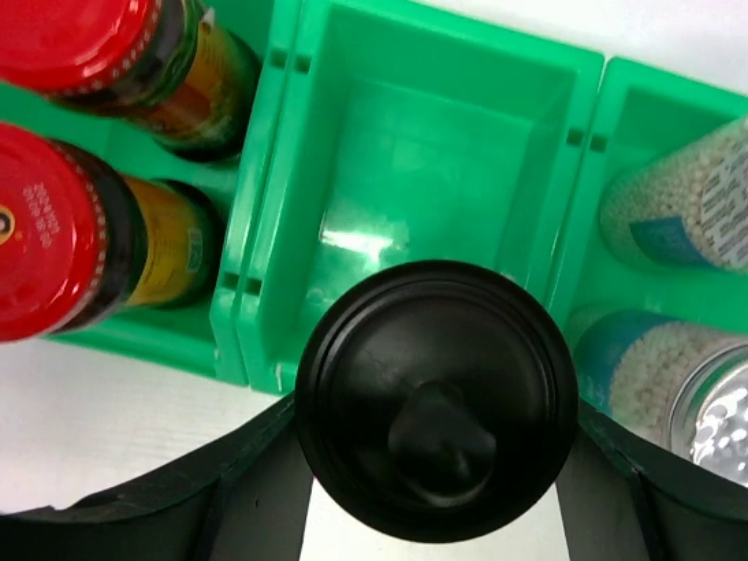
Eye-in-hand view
I'm wondering whether the black-capped jar is less wide than 100 millimetres. Format: JSON
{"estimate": true}
Please report the distance between the lens and the black-capped jar. In millimetres, please. Format: JSON
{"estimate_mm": 96}
